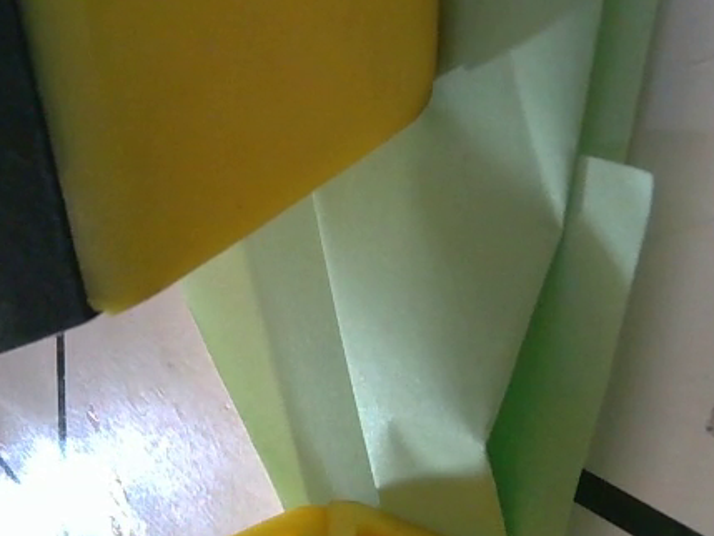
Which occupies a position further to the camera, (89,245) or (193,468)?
(193,468)

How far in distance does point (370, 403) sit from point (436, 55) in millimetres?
43

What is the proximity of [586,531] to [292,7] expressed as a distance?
0.190 ft

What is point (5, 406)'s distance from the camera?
0.598 feet

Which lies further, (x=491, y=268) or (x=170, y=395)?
(x=170, y=395)

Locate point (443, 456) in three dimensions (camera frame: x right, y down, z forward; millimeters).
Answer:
(10, 22, 78)

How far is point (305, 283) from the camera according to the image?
93 mm

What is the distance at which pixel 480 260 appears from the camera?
7.1 cm

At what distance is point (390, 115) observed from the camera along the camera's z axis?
64 mm

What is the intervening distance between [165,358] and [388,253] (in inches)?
2.29

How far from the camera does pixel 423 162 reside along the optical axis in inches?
2.88

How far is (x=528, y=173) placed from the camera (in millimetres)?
66

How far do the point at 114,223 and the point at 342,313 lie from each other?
42 millimetres

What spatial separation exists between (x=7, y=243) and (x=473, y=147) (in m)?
0.045

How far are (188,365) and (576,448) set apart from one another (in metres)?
0.069

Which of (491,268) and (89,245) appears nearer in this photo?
(89,245)

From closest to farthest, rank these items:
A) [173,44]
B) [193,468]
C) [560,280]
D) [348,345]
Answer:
[173,44] < [560,280] < [348,345] < [193,468]

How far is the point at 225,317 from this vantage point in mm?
103

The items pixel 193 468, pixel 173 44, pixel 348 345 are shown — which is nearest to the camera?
pixel 173 44

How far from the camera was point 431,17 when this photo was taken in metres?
0.064

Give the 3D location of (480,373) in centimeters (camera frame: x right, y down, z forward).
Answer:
(1.4, 1.2, 7.3)

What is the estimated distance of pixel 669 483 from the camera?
0.203ft

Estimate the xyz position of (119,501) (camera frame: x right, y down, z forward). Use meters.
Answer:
(-0.053, 0.052, 0.141)
